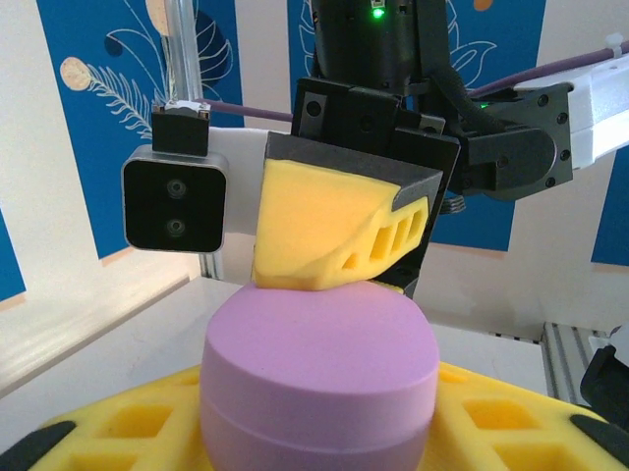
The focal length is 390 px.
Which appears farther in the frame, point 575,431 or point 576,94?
point 576,94

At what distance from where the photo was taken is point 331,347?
0.06m

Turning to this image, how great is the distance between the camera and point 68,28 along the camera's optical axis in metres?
0.59

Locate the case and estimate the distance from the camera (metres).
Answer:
(319, 373), 0.057 metres

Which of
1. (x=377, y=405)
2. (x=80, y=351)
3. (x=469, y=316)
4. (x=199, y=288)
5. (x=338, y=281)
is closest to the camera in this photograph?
(x=377, y=405)

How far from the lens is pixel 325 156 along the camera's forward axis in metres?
0.10

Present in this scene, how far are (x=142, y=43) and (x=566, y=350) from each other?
911 millimetres

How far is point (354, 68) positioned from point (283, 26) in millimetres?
601

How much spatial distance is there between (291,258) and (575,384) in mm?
624

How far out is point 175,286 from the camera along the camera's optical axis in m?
0.87

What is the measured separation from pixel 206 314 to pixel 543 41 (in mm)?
722

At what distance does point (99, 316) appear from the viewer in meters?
0.70

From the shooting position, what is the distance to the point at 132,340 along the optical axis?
666 millimetres

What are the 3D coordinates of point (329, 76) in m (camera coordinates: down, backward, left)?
(-0.085, -0.207, -0.008)

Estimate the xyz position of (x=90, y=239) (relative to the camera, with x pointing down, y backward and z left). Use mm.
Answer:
(11, -665, 389)

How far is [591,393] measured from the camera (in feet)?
1.23

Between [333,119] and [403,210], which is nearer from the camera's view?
[403,210]

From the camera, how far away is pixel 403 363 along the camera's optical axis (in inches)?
2.47
